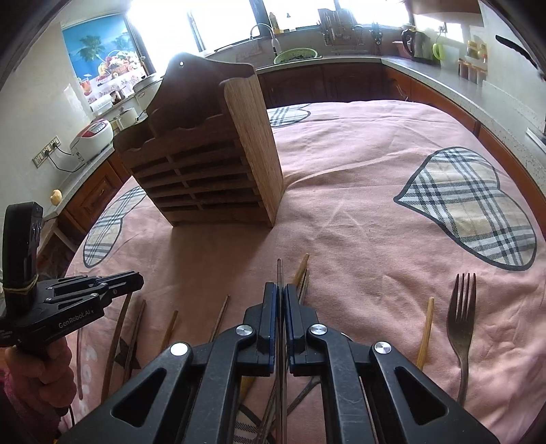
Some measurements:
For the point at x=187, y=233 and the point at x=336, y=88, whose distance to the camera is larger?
The point at x=336, y=88.
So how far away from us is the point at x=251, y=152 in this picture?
155 mm.
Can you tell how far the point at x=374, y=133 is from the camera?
277 mm.
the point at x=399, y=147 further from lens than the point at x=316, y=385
Yes.
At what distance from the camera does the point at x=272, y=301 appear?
100 mm.
